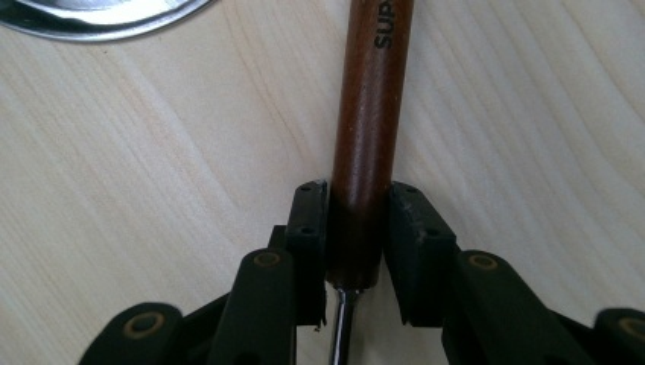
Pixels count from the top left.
Prompt: Need depth of the handle at (373,114) from the camera.
Response: Approximately 7.9 cm.

Prompt: Find the distance between the spot at pixel (210,15) and the camera.
Response: 11.0 cm from the camera.

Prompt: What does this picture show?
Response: It shows a black gripper with its jaws around the brown wooden handle of a utensil or tool, above a light wood-grain surface.

Prompt: How far is the spot at pixel (216,247) from me, looking through this camera?
Response: It's about 11.8 cm away.

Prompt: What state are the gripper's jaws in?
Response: Closed around a handle

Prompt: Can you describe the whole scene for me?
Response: A black two-fingered gripper has its jaws on either side of a dark brown wooden handle with a thin shiny metal rod coming out of its lower end. They are over a pale surface with a wood-grain pattern. Part of a shiny, rounded metal object shows in the top left corner.

